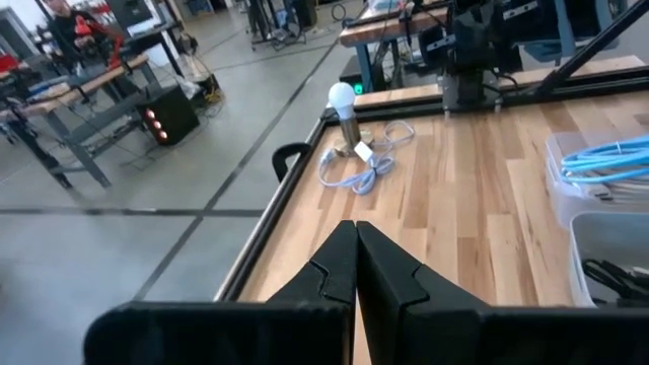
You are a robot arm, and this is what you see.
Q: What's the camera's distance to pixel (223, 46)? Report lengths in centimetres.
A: Roughly 615 centimetres
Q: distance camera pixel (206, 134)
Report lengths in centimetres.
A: Roughly 363 centimetres
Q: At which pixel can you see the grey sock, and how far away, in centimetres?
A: No grey sock visible
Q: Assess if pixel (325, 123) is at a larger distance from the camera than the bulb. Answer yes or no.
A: Yes
